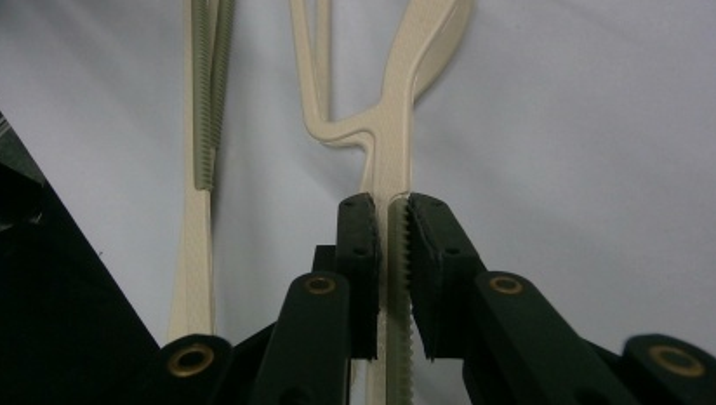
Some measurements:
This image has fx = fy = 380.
How much farther off is the spot at x=334, y=119 than the spot at x=202, y=372?
10.6 centimetres.
How much farther off is the spot at x=310, y=40 than the spot at x=450, y=136?
2.2 centimetres.
How much farther off is the spot at x=228, y=155 than the spot at x=629, y=195?
3.5 centimetres.
Tell me the distance from the viewpoint to the spot at x=265, y=188.
15.8 centimetres.
Next, the distance between the spot at x=228, y=155 and the spot at x=202, y=372.
12.6 centimetres.
For the log: distance between the spot at x=265, y=188 and the spot at x=334, y=119?
4.1 centimetres.
